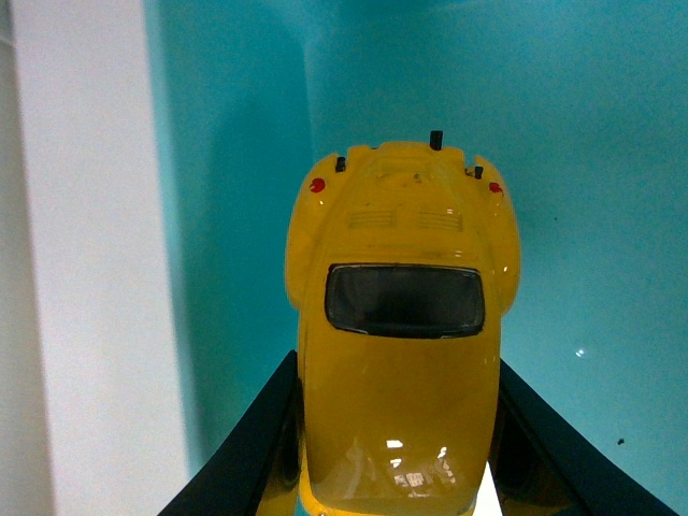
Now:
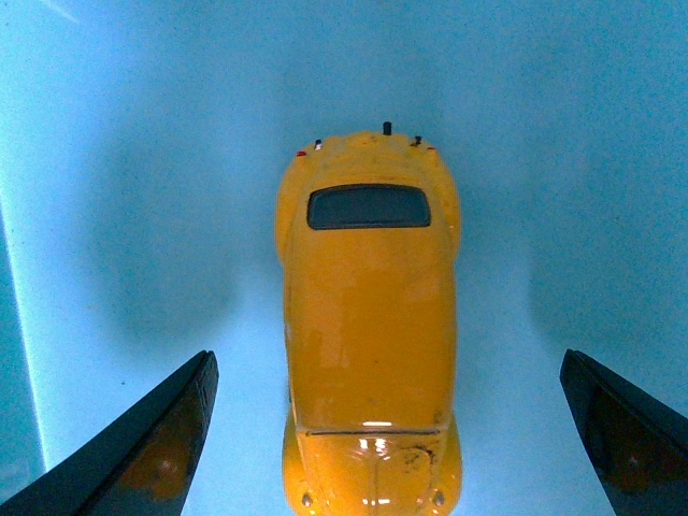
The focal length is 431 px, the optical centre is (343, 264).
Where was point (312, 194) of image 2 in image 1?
moved
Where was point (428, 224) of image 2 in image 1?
moved
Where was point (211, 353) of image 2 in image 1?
on the gripper
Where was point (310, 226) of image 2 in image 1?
moved
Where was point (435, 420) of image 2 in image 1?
moved
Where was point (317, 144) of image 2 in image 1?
moved
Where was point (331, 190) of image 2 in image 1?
moved
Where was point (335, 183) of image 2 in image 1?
moved
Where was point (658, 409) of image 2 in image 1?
on the gripper
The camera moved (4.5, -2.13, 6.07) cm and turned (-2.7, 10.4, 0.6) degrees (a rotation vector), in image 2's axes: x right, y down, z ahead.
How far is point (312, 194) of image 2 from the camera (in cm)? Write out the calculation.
Same point in image 1: it moved, so can't triangulate
Estimated depth ≈ 9.0 cm
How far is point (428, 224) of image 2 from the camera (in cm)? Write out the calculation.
Same point in image 1: it moved, so can't triangulate
Estimated depth ≈ 8.5 cm
